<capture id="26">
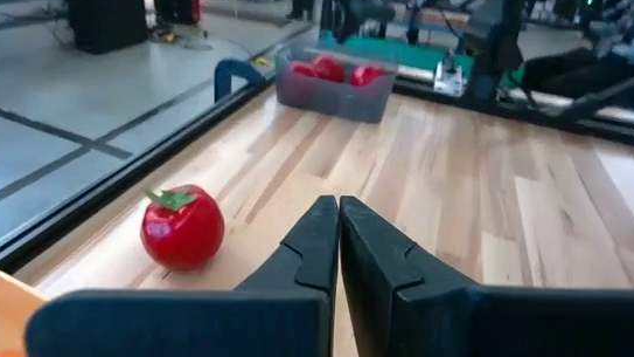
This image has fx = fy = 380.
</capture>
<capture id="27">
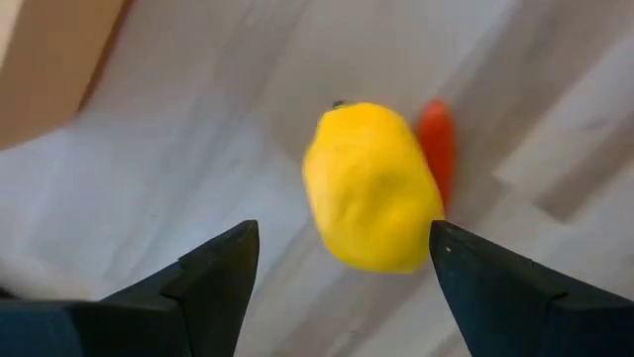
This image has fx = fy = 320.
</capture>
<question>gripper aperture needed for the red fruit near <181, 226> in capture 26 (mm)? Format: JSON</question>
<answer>{"value_mm": 64}</answer>
